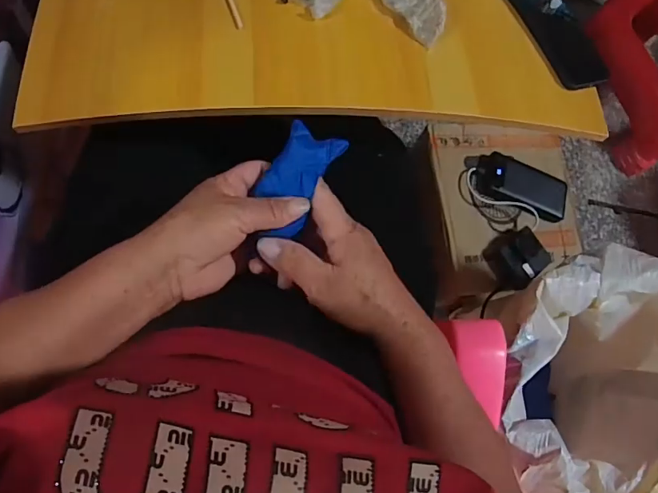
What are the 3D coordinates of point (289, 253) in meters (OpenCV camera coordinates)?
(-0.026, 0.005, 0.317)

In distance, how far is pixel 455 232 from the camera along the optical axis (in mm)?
776

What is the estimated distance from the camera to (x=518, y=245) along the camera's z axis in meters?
0.726

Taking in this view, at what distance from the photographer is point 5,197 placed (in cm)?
54.1

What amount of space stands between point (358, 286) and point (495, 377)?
0.503ft

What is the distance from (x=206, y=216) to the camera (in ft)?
0.978

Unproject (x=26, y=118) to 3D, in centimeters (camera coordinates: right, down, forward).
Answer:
(-27.6, -13.0, 39.0)

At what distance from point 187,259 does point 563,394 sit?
808mm

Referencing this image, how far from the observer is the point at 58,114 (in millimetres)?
395

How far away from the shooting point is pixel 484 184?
0.800m

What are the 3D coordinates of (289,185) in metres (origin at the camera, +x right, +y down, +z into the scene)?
(-0.026, -0.041, 0.333)

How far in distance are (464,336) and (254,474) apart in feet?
0.798

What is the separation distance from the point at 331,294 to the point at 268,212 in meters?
0.066

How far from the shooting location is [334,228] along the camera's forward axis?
1.072 ft

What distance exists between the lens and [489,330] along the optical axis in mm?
387

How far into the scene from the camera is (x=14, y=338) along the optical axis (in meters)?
0.243
